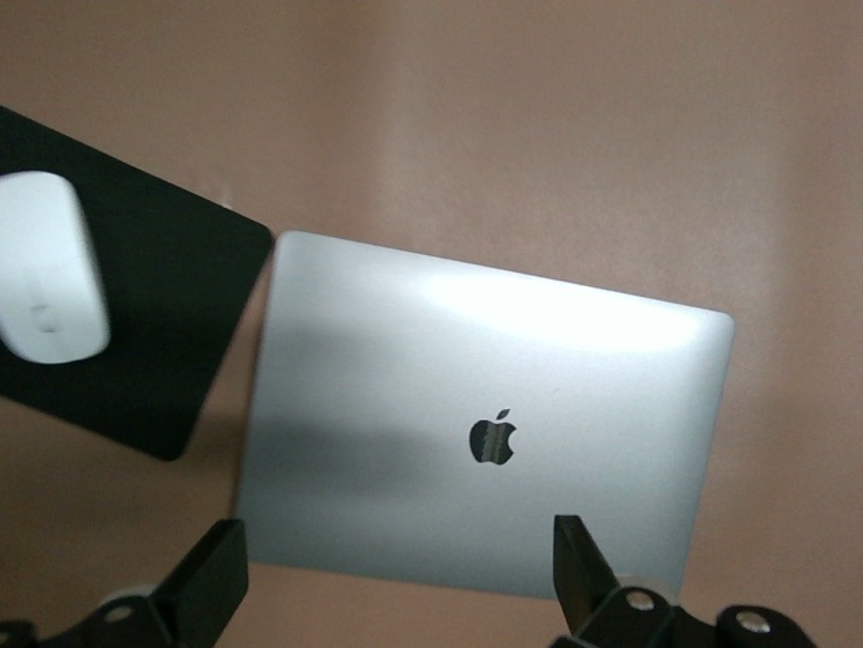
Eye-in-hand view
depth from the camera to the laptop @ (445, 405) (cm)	33.8
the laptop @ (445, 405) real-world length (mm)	306
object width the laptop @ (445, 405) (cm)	21.1
